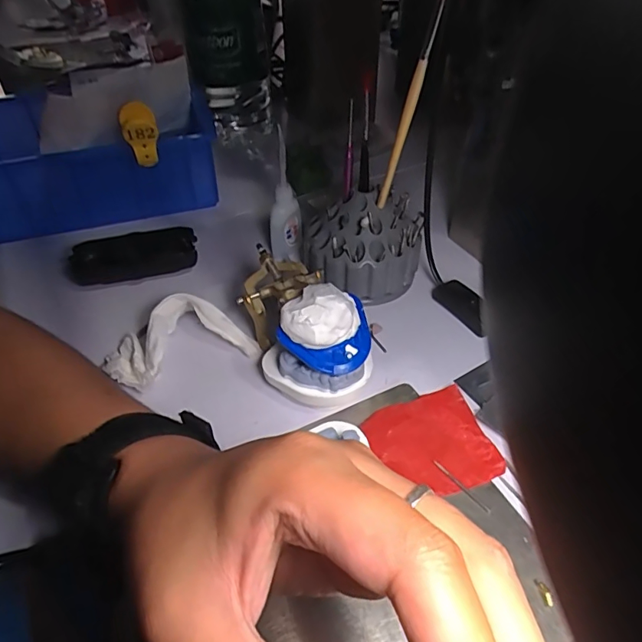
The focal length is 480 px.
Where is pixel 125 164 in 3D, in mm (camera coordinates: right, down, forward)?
(-197, -158, 487)

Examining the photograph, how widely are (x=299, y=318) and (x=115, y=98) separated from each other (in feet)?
0.948

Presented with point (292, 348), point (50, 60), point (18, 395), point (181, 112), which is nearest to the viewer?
point (18, 395)

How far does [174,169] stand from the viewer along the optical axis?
508 mm

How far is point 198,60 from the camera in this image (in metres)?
0.659

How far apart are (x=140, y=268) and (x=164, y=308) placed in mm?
95

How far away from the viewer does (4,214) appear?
49.1cm

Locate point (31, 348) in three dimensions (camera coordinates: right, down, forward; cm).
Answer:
(-16.3, 1.6, 27.3)

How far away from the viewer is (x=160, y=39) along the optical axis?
0.631 m

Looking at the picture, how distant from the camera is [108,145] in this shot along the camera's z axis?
47.7 centimetres

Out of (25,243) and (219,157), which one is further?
(219,157)

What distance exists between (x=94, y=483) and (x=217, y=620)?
95 mm

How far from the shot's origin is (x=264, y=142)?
0.691 m

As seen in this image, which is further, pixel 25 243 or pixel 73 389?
pixel 25 243

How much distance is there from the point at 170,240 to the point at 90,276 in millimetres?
80

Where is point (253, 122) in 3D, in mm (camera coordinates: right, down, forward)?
(-94, -273, 668)

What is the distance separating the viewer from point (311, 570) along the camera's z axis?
7.18 inches

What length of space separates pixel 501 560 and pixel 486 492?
0.632ft

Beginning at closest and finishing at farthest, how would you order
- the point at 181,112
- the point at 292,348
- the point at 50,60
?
1. the point at 292,348
2. the point at 181,112
3. the point at 50,60

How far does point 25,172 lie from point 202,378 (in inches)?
10.78

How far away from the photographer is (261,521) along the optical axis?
0.135 m

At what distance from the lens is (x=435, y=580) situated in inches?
4.24
